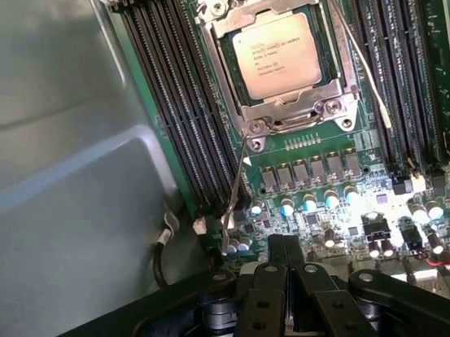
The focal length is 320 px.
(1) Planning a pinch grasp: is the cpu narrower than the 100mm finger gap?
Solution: yes
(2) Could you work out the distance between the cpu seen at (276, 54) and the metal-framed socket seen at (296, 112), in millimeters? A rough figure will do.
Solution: 35mm
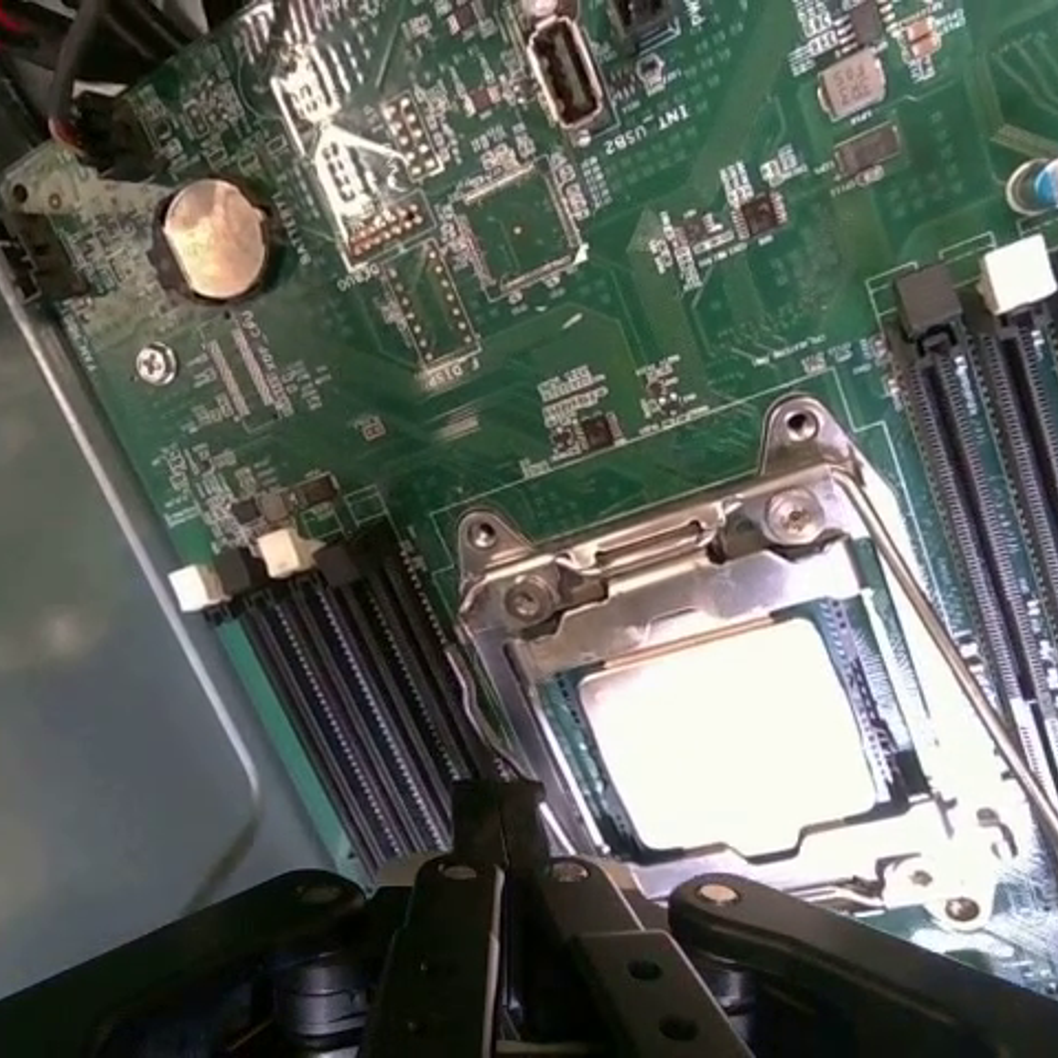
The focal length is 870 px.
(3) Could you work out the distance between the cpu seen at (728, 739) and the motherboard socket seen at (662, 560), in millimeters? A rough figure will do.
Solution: 34mm
